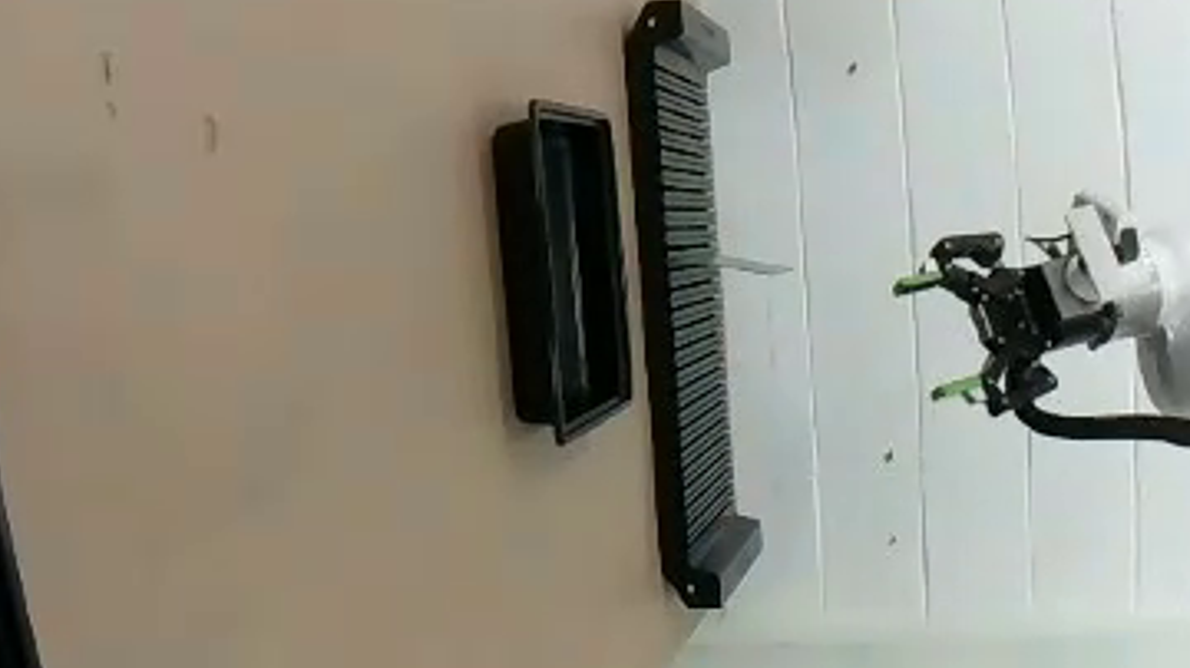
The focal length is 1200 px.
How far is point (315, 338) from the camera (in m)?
0.457
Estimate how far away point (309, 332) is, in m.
0.454
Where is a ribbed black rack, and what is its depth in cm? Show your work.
Position in the image: (672, 47)
Endpoints: (674, 0), (711, 607)
Span in pixels = sqrt((711 - 674)^2 + (607 - 0)^2) = 608 px
Physical span: about 47.4 cm
Depth = focal length * physical span / span in pixels = 1200 * 47.4 / 608 = 93.6 cm
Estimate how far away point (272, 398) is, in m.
0.428
